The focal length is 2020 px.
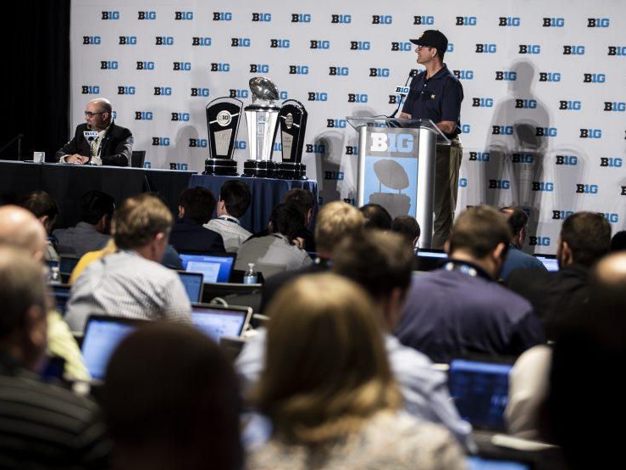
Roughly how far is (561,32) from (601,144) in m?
1.23

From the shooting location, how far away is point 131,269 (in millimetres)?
7636

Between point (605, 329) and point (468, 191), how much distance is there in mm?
19194

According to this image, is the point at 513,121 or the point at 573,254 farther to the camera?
the point at 513,121

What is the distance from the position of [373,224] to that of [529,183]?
33.3 ft

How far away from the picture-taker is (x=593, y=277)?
19.2ft

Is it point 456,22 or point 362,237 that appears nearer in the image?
point 362,237

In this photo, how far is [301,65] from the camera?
2208cm

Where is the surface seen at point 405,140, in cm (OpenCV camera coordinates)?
(77, -78, 1673)

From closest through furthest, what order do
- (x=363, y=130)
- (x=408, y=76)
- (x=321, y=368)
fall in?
(x=321, y=368)
(x=363, y=130)
(x=408, y=76)

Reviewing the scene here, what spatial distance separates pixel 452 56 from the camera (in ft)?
69.9

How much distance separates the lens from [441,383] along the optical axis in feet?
14.8

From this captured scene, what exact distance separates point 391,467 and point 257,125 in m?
15.9

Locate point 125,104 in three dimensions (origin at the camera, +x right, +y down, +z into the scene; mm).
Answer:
(-2140, -1487, 23112)

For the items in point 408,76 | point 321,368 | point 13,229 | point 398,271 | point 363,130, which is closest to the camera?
point 321,368

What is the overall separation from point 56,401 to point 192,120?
18.8m

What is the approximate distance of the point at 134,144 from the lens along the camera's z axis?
23.1 meters

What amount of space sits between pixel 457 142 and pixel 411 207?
273cm

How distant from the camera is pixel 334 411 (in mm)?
3431

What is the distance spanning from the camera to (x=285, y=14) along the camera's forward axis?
22.2 meters

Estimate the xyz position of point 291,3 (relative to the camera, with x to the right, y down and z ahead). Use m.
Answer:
(-0.23, -2.53, 22.16)

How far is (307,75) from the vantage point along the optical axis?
22077mm
